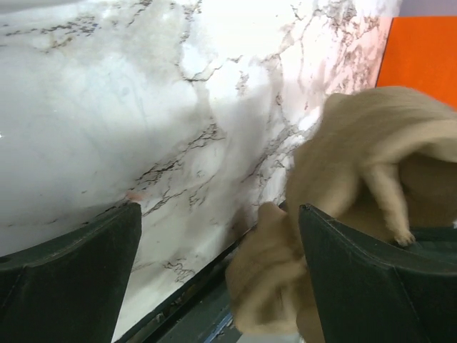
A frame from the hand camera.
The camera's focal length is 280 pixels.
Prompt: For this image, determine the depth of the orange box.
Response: 50.7 cm.

